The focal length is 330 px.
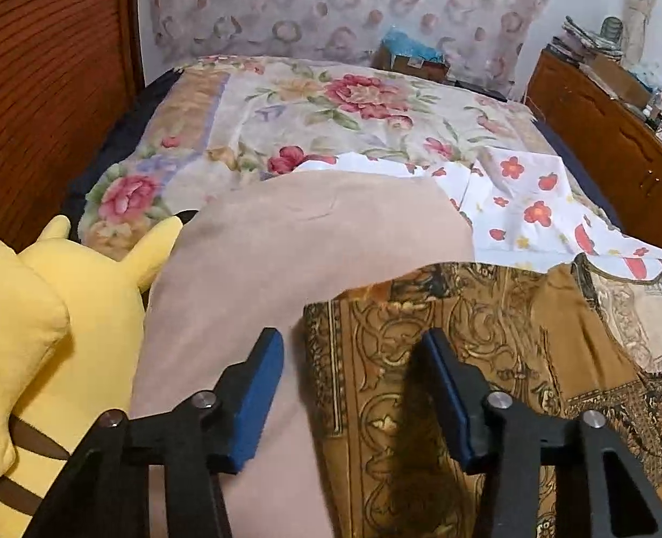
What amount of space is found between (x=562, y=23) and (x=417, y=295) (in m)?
2.201

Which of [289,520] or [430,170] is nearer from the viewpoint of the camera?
[289,520]

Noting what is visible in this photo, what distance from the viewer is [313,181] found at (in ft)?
0.549

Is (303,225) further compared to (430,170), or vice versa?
(430,170)

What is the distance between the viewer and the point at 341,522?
7.6 centimetres

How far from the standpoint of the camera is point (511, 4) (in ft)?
3.757

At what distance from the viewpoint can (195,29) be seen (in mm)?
1271

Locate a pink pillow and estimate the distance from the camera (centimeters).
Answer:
(274, 282), 13.1 centimeters

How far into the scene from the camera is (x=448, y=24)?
4.334ft

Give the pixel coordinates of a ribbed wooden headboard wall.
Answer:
[11, 83]

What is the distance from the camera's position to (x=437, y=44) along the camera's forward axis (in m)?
1.418

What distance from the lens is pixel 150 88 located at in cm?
72.5

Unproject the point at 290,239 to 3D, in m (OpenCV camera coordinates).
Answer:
(-0.017, -0.013, 0.142)

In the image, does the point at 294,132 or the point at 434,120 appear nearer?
the point at 294,132

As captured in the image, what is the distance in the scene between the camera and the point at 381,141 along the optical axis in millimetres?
740

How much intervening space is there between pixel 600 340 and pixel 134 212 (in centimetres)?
54.4

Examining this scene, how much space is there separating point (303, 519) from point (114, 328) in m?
0.256

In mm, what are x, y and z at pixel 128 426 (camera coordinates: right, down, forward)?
(-52, 40, 66)

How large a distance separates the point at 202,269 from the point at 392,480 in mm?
111

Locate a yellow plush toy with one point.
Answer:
(32,341)
